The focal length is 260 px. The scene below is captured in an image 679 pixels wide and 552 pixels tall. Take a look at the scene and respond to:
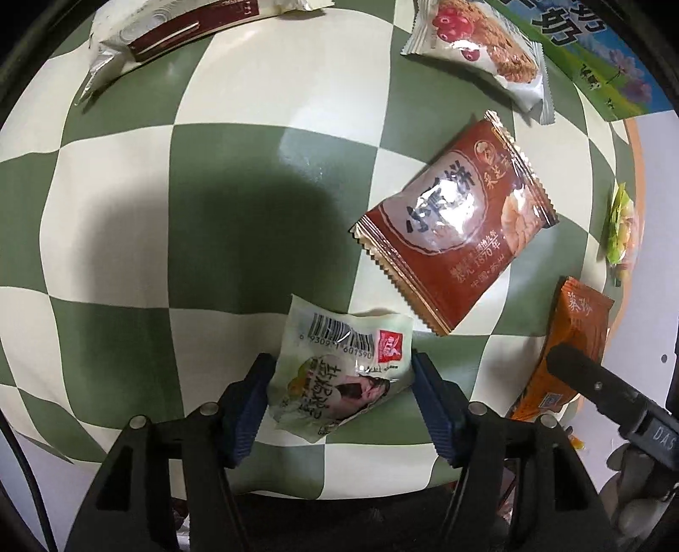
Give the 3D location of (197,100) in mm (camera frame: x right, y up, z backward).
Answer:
(-57, 74, -72)

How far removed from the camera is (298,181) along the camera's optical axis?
0.293ft

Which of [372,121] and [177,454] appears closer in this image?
[177,454]

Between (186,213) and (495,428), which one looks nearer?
(495,428)

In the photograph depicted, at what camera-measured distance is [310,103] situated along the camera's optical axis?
8.1 cm

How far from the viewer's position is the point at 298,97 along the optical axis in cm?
8.0

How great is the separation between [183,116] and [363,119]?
0.073 meters

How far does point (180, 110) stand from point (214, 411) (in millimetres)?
112

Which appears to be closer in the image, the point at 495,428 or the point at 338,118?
the point at 495,428

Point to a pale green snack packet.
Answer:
[339,364]

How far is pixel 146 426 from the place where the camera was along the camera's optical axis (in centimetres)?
5.5

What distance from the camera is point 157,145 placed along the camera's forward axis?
0.239 feet

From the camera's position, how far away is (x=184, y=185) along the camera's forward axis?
80mm

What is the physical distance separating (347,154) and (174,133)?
0.233ft

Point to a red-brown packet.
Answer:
[454,221]

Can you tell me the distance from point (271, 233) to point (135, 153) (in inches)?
2.82

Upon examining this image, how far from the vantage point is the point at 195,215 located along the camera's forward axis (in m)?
0.084

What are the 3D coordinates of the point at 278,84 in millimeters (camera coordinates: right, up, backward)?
(-24, 80, -77)

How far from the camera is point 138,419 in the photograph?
0.057 m

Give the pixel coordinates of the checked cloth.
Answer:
(238, 212)

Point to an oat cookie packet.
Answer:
(479, 46)
